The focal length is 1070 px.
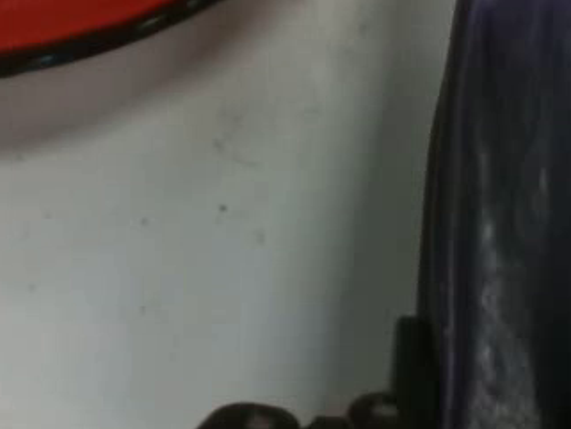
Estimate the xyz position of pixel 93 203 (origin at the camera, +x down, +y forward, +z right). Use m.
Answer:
(-0.003, 0.254, -0.045)

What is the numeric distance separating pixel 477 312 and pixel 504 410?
0.015m

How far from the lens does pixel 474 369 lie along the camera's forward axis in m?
0.158

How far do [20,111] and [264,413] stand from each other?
5.73 inches

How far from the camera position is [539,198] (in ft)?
0.542

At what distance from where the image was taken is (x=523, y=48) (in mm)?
171

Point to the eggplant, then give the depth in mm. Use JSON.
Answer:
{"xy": [532, 200], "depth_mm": 165}

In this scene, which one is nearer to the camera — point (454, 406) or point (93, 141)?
point (454, 406)

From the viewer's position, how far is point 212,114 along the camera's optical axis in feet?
0.837

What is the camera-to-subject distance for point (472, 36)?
0.174m

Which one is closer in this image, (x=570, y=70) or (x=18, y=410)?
(x=570, y=70)

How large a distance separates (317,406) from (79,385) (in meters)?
0.054

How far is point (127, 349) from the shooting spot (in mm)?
247

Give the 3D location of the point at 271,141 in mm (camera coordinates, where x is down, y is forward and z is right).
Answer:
(-17, 252, -3)

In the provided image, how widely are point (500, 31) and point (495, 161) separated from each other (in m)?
0.022

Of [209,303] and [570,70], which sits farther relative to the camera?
[209,303]

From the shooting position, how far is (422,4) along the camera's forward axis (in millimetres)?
255

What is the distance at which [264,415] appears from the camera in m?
0.137
